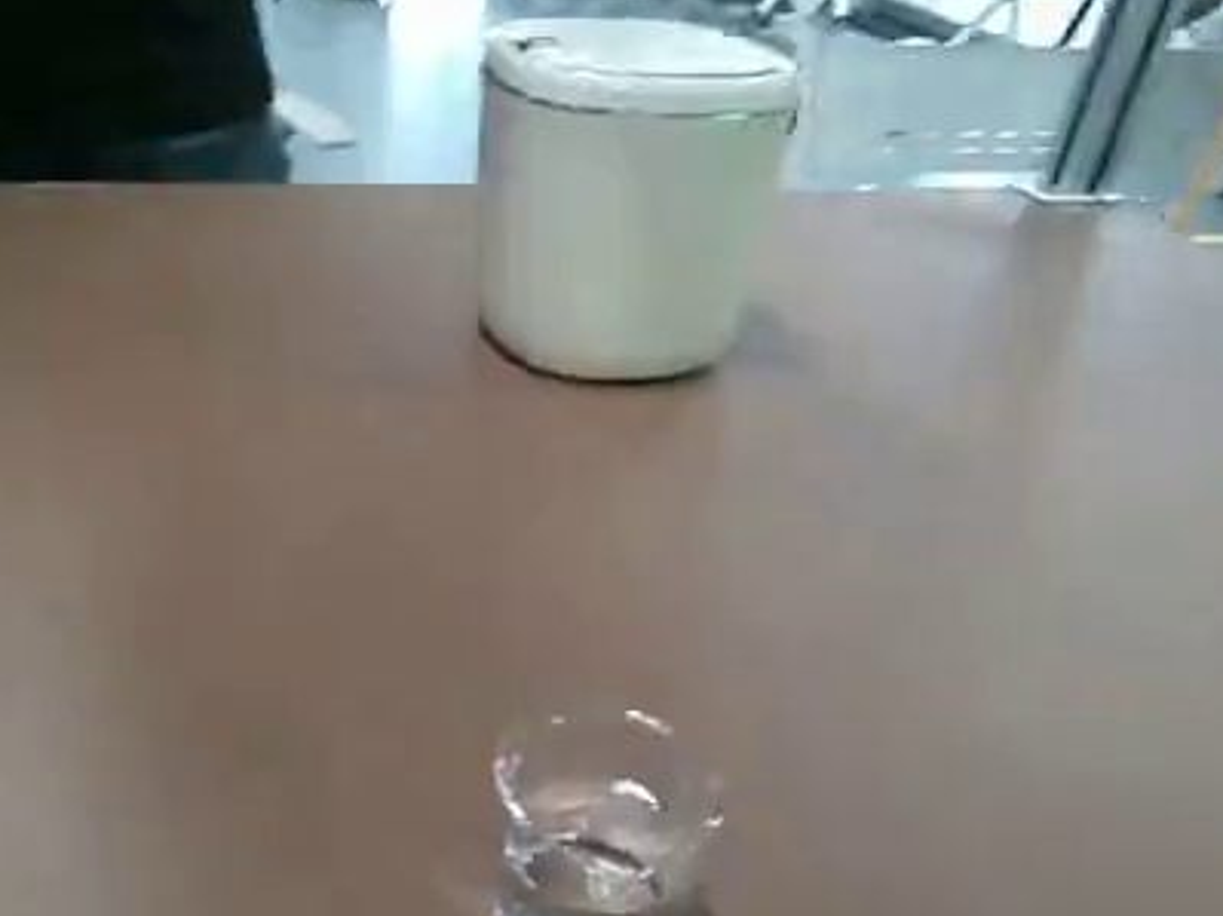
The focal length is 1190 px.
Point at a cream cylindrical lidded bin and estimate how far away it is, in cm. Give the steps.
Pixel: (632, 194)
Edge pixels: (483, 193), (771, 208)
Size in the image = √((771 − 483)² + (208 − 193)²) = 288 px
Actual size ≈ 12.9 cm
Depth = focal length × actual size / size in the image = 1190 × 12.9 / 288 = 53.3 cm
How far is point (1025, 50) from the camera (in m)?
2.354
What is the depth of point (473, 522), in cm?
45.3
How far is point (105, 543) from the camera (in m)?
0.426
